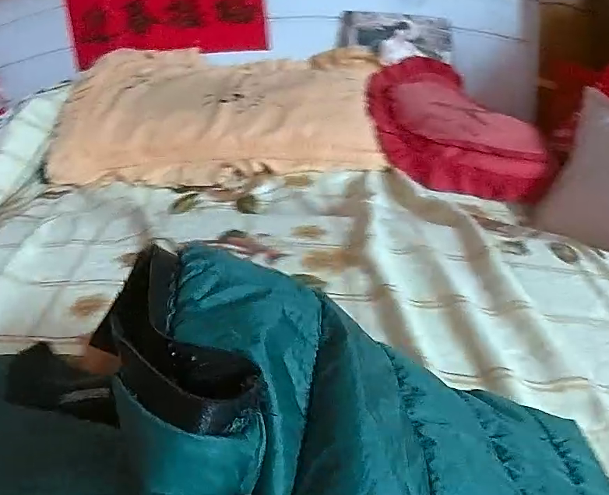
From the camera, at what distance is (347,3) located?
3.453ft

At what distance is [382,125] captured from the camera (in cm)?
91.0

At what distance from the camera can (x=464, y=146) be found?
2.698ft

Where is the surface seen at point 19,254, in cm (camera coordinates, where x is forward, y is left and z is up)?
(52.2, 34.6, 0.8)

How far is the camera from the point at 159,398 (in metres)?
0.09

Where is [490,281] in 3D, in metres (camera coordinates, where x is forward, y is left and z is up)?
(0.483, -0.196, -0.024)

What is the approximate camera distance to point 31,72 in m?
1.12

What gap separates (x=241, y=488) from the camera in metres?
0.10

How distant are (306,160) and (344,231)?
0.33 metres

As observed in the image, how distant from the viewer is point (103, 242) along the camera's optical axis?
56.3 centimetres

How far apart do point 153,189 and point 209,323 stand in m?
0.77

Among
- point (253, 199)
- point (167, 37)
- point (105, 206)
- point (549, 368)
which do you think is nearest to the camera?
point (549, 368)

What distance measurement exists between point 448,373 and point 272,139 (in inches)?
24.01

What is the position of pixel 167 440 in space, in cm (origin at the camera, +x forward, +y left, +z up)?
(8.9, 2.7, -3.9)

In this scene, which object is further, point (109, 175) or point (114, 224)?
point (109, 175)

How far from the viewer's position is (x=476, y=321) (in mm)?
419

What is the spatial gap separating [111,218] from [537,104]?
1.04 metres

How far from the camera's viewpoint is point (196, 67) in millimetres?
1046

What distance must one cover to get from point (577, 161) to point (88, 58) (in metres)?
1.14

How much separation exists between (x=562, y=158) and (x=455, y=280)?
0.60 metres

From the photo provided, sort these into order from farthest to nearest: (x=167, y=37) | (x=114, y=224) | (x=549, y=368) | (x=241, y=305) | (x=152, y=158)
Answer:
(x=167, y=37), (x=152, y=158), (x=114, y=224), (x=549, y=368), (x=241, y=305)

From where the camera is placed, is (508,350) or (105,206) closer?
(508,350)

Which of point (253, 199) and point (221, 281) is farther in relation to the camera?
point (253, 199)
